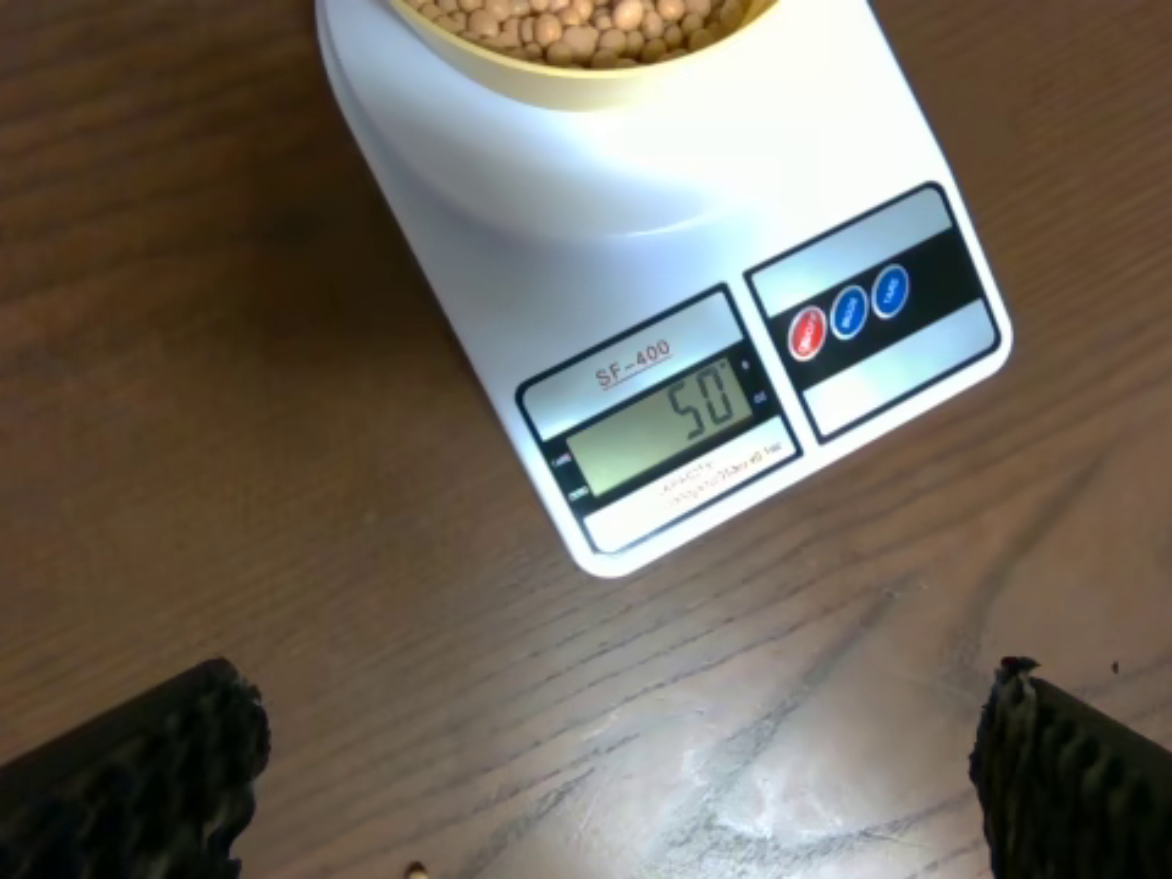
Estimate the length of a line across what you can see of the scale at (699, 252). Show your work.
True size ~ 14.9 cm
Opposite edges: (443, 301), (900, 73)
Size in the image = sqrt((900 - 443)**2 + (301 - 73)**2) = 511 px
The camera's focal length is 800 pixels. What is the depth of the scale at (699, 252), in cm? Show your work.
Distance from the camera = focal length * true size / size in the image = 800 * 14.9 / 511 = 23.3 cm
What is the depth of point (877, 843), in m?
0.249
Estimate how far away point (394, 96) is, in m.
0.200
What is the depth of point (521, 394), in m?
0.217
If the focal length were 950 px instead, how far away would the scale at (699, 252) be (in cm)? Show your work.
Distance from the camera = focal length * true size / size in the image = 950 * 14.9 / 511 = 27.7 cm
